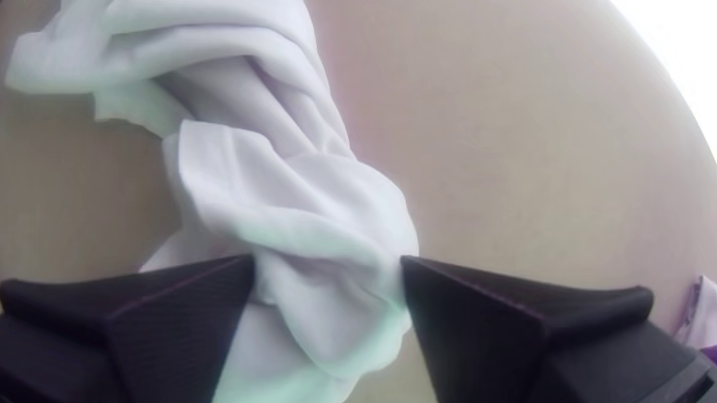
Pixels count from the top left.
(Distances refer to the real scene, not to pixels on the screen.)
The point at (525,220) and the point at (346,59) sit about 166 mm from each other.
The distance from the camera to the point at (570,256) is 204 mm.
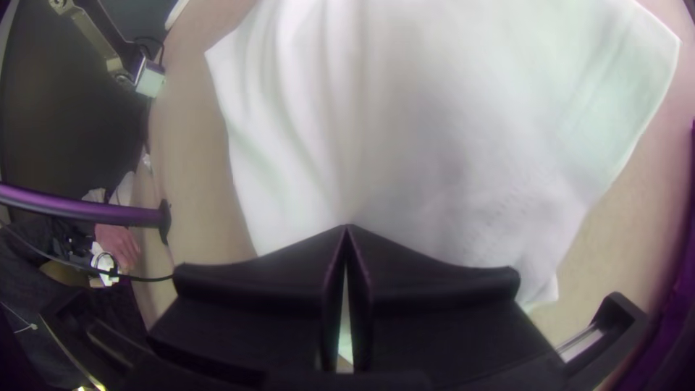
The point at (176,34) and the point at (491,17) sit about 676 mm from each other.
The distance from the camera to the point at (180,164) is 272 mm.
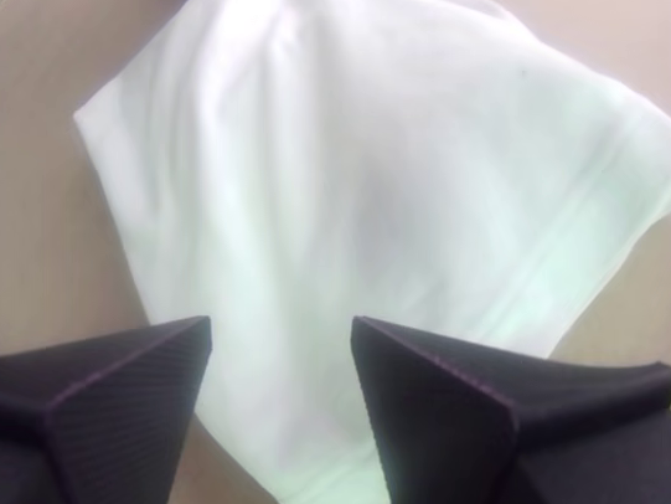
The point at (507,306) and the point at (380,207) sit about 54 mm from each other.
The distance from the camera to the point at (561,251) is 131 mm.
